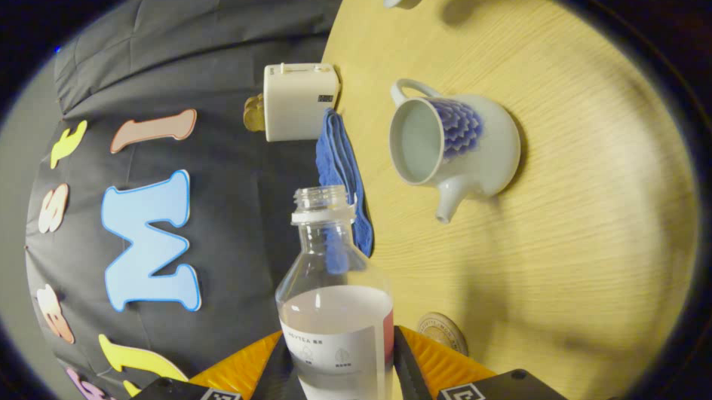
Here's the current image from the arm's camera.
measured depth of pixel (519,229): 15.1 cm
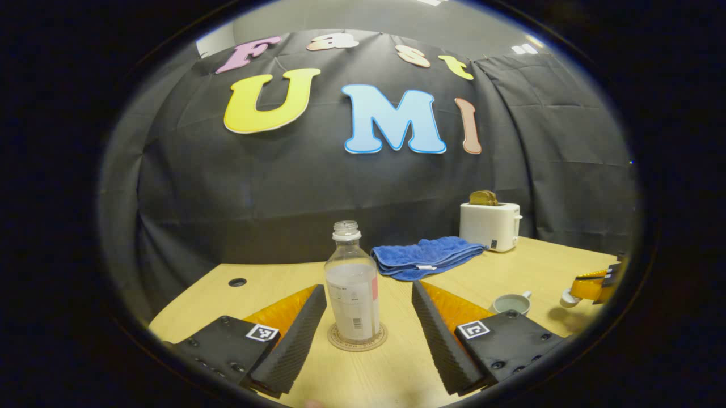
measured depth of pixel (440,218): 63.8 cm
